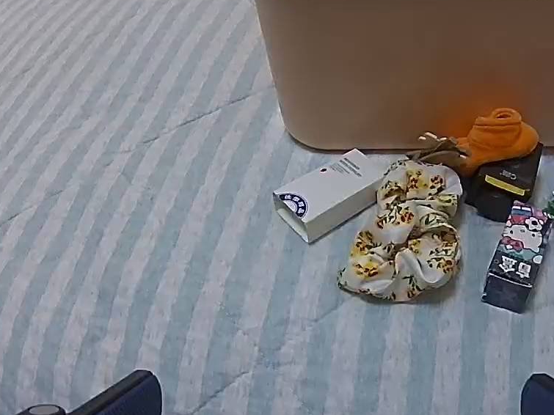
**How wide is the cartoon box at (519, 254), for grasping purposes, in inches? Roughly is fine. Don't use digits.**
one inch

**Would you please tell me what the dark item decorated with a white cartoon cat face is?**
A small Hello Kitty box

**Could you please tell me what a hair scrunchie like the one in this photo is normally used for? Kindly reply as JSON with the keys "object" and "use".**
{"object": "hair scrunchie", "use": "tying back or holding hair"}

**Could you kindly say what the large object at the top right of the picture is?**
A beige plastic bin

